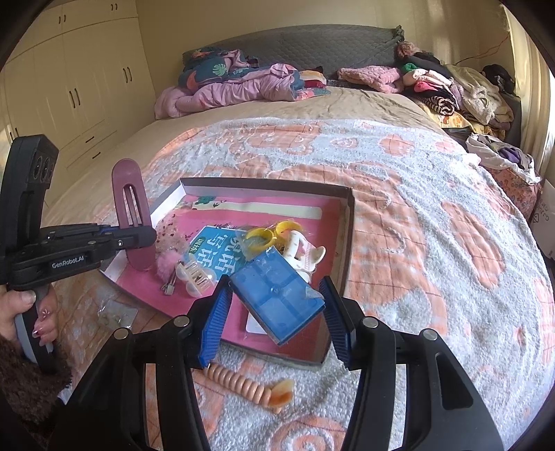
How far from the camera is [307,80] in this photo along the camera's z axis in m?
1.29

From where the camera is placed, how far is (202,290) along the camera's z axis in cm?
20.9

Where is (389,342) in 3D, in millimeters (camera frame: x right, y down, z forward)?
(41, 41, 60)

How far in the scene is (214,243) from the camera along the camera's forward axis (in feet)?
0.89

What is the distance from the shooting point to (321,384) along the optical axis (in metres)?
0.14

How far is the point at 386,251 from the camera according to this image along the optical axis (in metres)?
0.23

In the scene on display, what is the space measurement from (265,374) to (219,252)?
0.16m

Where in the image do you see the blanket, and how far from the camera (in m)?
[434,215], 0.257 m

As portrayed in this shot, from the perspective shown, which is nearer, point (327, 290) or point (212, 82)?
point (327, 290)

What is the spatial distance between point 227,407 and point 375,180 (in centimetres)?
38.5

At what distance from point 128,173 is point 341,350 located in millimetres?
210

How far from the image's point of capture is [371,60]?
3.959 feet

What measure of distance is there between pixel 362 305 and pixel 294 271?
0.12 metres

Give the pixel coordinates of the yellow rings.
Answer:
(267, 233)

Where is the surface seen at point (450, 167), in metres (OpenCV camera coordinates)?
(0.405, -0.140, 0.353)

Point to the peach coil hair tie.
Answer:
(247, 383)

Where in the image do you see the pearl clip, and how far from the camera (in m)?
(194,277), 0.203 m

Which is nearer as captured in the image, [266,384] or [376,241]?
[266,384]

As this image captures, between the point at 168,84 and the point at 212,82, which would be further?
the point at 168,84

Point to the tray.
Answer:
(348, 222)

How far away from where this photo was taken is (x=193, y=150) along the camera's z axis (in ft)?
1.88

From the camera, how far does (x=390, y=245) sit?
0.23 metres

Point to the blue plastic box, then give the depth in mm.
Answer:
(278, 300), 94 mm
